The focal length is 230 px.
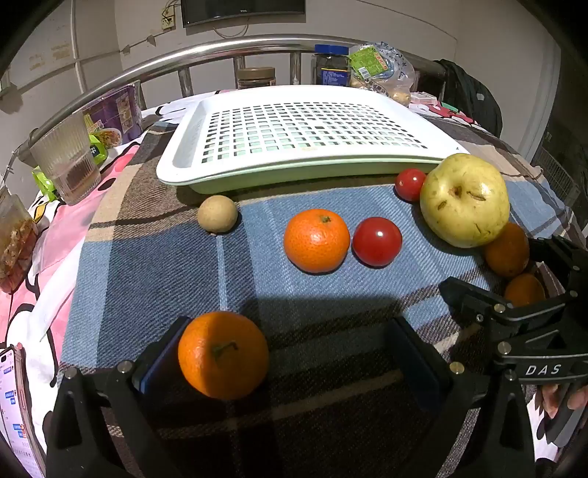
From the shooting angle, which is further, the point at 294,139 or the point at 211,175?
the point at 294,139

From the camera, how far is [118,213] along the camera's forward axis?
0.506 feet

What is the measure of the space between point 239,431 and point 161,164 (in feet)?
0.607

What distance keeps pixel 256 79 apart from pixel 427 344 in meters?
0.434

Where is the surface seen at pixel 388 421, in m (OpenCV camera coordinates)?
(0.047, 0.081, 0.079)

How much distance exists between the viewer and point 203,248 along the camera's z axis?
0.464 feet

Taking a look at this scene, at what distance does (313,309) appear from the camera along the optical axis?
0.117m

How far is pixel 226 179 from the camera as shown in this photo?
0.154m

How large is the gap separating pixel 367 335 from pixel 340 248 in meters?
0.048

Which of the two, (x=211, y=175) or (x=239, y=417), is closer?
(x=239, y=417)

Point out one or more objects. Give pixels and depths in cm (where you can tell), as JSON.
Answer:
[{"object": "white slotted tray", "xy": [294, 129], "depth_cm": 23.1}, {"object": "yellow-green pear", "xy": [465, 200], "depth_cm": 10.6}, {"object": "mandarin", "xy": [316, 241], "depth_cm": 11.4}, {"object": "small brown fruit", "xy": [218, 213], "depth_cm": 13.6}, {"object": "cherry tomato", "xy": [377, 242], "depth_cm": 11.9}, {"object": "curved metal rail", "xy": [221, 46]}]

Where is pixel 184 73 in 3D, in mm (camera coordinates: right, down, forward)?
(-266, -451, 384)

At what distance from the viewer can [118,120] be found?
0.235m

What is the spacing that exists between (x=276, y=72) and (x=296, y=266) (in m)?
0.576

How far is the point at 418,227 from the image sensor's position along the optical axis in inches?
6.12

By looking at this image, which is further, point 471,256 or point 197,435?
point 471,256

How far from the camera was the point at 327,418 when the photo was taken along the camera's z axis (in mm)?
83

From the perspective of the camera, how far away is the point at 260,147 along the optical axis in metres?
0.201
